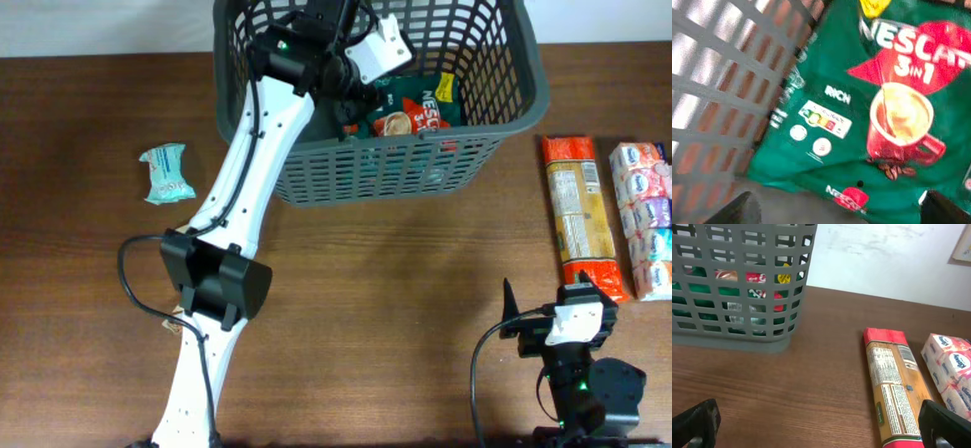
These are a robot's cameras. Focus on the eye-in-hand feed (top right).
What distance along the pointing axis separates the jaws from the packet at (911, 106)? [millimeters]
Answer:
118 mm
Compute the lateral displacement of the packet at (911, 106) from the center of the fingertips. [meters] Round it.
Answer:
0.05 m right
